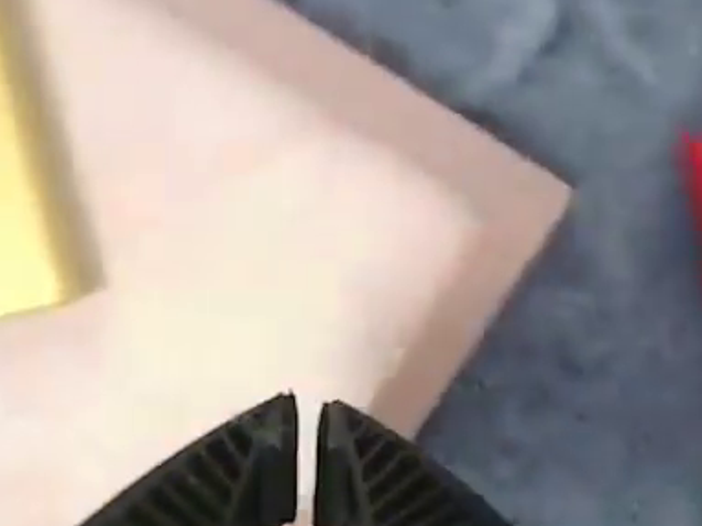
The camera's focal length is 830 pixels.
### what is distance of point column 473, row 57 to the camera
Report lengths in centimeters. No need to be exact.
About 15 centimetres

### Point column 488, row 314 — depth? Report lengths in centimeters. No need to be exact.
About 15 centimetres

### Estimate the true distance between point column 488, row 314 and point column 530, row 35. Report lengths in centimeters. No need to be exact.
About 5 centimetres

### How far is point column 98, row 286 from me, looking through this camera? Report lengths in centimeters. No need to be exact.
About 15 centimetres

